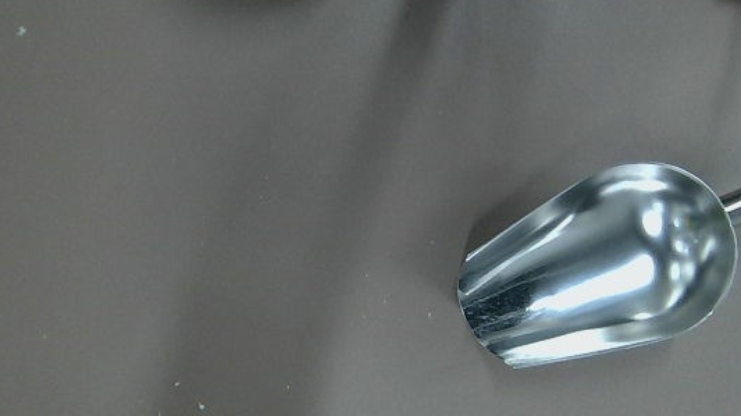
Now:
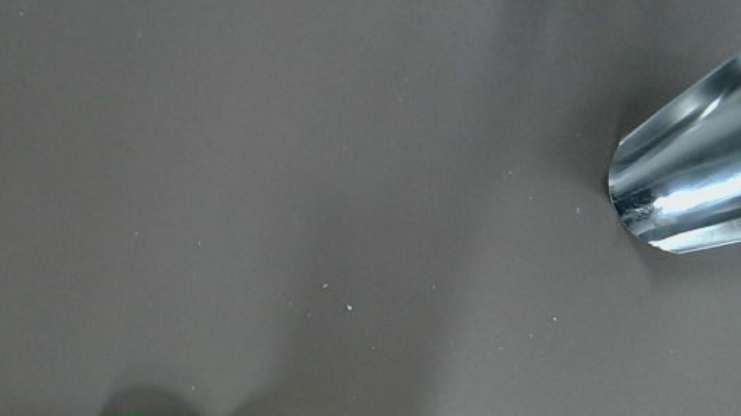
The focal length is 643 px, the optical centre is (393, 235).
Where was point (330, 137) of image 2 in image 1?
[187, 231]
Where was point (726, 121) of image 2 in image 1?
[564, 242]
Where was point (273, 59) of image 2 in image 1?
[129, 147]
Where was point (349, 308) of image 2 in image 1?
[201, 407]
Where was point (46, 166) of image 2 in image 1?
out of view
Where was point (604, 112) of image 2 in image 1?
[457, 221]
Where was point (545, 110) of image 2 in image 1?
[402, 216]
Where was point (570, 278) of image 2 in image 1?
[420, 381]
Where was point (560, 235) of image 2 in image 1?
[412, 339]
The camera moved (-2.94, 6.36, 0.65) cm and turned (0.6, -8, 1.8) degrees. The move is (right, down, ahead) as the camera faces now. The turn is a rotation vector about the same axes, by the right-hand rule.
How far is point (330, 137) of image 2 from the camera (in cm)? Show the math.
Match in image 1: (187, 231)
Lens distortion: small
With the camera's turn undone = (187, 231) rotated by (-0.6, 8, -1.8) degrees = (282, 243)
Parallax in y = 243 - 137 = 106 px
Pixels from centre = 243 - 235 = 8 px
Depth = (focal length · move down - pixels from centre · move ahead) / parallax = (643 · 6.36 - 8 · 0.65) / 106 = (4089.48 - 5.2) / 106 = 4084.28 / 106 = 38.5 cm
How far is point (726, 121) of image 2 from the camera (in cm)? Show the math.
Match in image 1: (564, 242)
Lens distortion: small
With the camera's turn undone = (564, 242) rotated by (-0.6, 8, -1.8) degrees = (665, 242)
Parallax in y = 242 - 121 = 121 px
Pixels from centre = 242 - 235 = 7 px
Depth = (focal length · move down - pixels from centre · move ahead) / parallax = (643 · 6.36 - 7 · 0.65) / 121 = (4089.48 - 4.55) / 121 = 4084.93 / 121 = 33.8 cm
